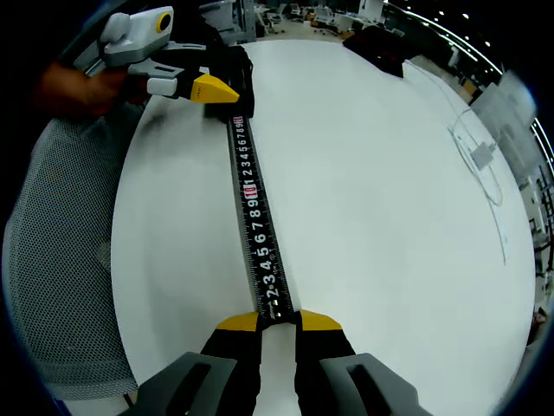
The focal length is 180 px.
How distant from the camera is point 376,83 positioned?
22.2cm

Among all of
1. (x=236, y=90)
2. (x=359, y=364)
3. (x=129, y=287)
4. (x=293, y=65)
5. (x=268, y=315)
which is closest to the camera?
(x=359, y=364)

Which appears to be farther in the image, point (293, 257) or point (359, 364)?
point (293, 257)

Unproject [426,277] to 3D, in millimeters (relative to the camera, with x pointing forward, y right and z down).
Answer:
(127, 141, 56)

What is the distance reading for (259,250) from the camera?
12.4 cm

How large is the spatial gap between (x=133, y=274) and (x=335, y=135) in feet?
0.84

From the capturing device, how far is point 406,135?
18.1cm

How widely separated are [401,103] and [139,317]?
44.8 cm

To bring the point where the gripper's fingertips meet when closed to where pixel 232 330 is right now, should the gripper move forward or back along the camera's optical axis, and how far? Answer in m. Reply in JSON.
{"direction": "back", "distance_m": 0.048}

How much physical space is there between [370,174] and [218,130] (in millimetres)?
176

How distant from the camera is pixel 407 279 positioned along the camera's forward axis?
129 mm

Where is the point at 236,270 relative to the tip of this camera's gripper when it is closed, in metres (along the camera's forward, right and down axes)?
(0.012, -0.037, -0.021)

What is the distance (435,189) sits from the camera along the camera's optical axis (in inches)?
6.15

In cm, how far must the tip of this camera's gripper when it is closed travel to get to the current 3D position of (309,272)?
3.0

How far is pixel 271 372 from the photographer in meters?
0.11

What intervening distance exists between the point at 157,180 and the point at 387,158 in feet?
0.84

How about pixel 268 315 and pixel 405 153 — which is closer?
pixel 268 315

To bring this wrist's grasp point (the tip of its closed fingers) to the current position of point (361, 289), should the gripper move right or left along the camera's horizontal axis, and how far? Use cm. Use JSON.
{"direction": "right", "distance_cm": 6.2}

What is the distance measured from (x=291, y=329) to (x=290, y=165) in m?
0.14

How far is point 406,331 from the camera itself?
11.3cm

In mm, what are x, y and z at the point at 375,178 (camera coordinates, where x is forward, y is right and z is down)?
(160, 94, -39)

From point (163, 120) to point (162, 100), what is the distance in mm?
84

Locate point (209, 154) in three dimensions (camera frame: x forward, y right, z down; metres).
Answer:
(0.179, -0.075, -0.069)

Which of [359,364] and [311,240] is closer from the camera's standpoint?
[359,364]

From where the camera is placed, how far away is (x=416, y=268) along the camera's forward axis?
0.430 feet

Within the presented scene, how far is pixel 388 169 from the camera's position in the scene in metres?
0.16

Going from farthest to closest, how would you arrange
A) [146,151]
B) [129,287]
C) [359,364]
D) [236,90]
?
1. [146,151]
2. [236,90]
3. [129,287]
4. [359,364]
